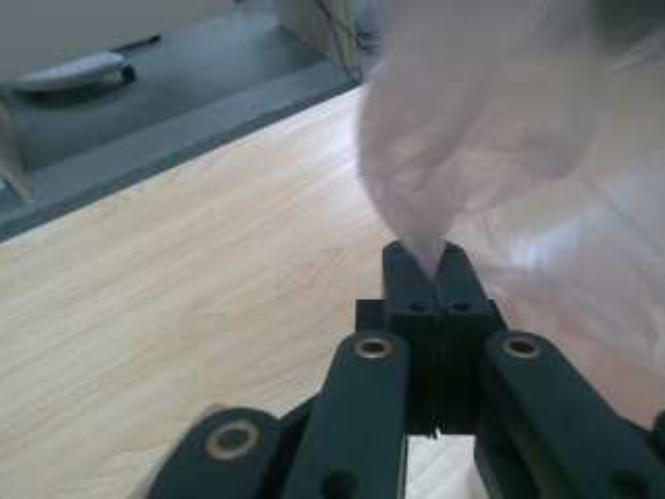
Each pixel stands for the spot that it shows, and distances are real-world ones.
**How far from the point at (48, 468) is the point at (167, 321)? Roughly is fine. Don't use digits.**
eleven centimetres

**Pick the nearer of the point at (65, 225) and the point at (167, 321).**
the point at (167, 321)

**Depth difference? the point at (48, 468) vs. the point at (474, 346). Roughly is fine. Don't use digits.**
nineteen centimetres

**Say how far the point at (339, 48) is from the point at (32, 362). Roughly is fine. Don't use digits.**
one hundred sixty-three centimetres

